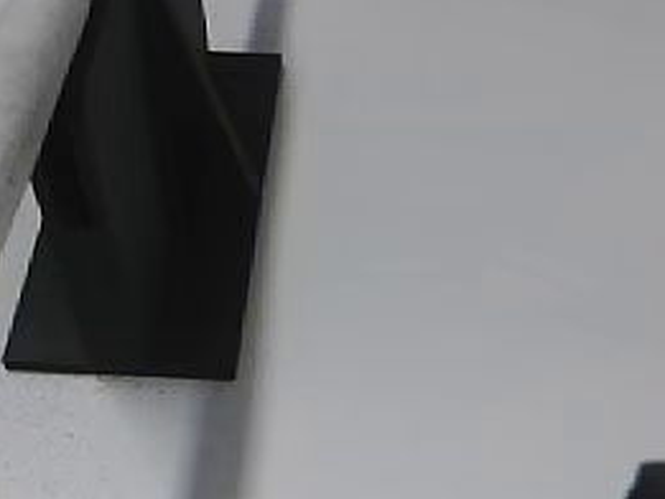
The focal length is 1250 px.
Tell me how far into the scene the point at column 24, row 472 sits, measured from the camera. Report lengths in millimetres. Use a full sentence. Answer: The range from the camera to the point at column 24, row 472 is 389 millimetres.
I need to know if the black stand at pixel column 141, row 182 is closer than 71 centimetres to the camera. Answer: Yes
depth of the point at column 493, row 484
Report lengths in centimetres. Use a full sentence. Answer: The point at column 493, row 484 has a depth from the camera of 38.2 centimetres.
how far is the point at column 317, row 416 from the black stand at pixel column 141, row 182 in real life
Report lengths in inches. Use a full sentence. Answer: In the real scene, the black stand at pixel column 141, row 182 and the point at column 317, row 416 are separated by 3.7 inches, point to point.
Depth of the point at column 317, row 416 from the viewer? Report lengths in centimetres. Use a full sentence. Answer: The estimated depth of the point at column 317, row 416 from the camera is 39.9 centimetres.
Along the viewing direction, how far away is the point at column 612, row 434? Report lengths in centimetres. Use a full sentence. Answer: Relative to the camera, the point at column 612, row 434 sits at a depth of 39.2 centimetres.
